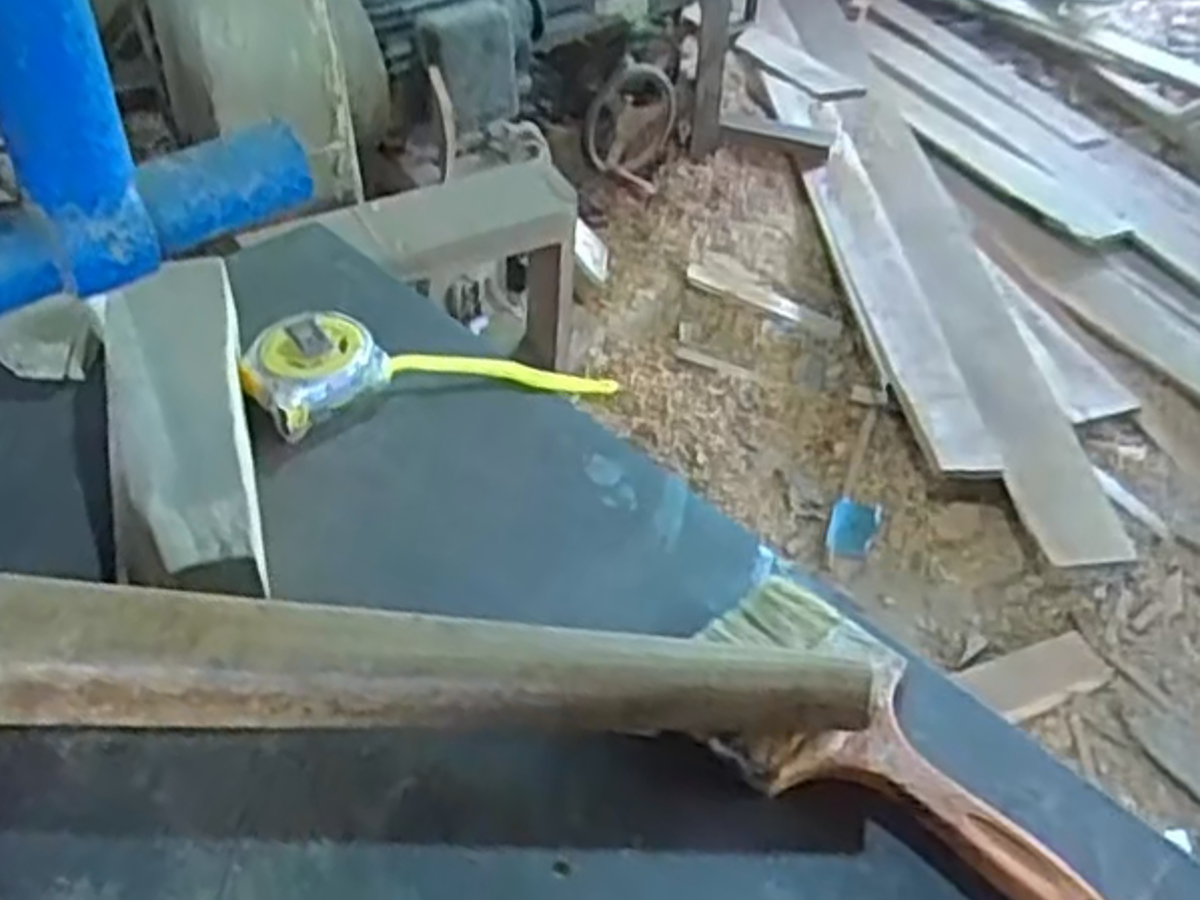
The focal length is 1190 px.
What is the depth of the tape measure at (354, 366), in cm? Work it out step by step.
Endpoints: (277, 430), (619, 382)
True size ≈ 18.7 cm
Apparent size = √((619 − 277)² + (430 − 382)²) = 345 px
Distance from the camera = focal length × true size ÷ apparent size = 1190 × 18.7 ÷ 345 = 64.5 cm
